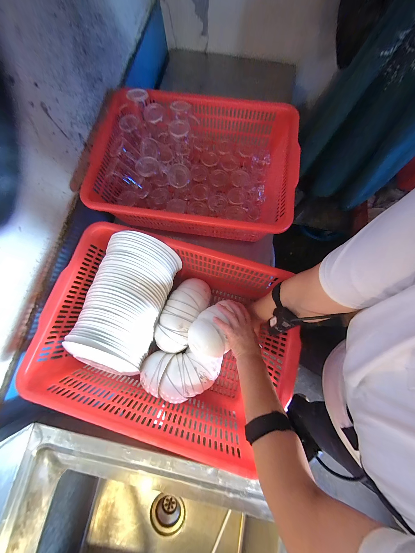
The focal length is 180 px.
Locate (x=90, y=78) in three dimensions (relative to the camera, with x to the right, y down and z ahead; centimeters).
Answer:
(-34.4, -58.2, 52.6)

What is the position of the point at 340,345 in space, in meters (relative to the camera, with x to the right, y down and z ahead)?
(0.311, 0.162, 0.419)

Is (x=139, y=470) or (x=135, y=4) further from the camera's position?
(x=135, y=4)

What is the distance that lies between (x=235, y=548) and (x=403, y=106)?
5.045ft

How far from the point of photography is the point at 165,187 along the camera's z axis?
1.948ft

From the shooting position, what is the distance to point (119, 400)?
444 millimetres

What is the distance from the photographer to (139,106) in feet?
1.876

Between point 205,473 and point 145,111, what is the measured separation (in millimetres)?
1031

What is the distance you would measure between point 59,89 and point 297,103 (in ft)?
4.584

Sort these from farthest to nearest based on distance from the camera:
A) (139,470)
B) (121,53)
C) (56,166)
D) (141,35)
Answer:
(141,35) → (121,53) → (56,166) → (139,470)

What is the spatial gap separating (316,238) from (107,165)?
136.8cm

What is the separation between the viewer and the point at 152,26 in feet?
2.567

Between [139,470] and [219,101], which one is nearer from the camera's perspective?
[139,470]

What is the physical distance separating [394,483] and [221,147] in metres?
0.850

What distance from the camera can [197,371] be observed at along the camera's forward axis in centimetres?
46.4

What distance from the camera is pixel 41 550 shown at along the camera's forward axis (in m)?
0.412

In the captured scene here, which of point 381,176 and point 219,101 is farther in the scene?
point 381,176

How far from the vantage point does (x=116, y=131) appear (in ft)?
1.858

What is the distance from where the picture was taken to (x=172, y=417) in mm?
434

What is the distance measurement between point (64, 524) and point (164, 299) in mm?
653

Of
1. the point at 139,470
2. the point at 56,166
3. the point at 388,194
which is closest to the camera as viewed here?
the point at 139,470

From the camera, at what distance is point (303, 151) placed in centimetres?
73.2

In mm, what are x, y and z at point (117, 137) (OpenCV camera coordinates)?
(-282, -437, 561)
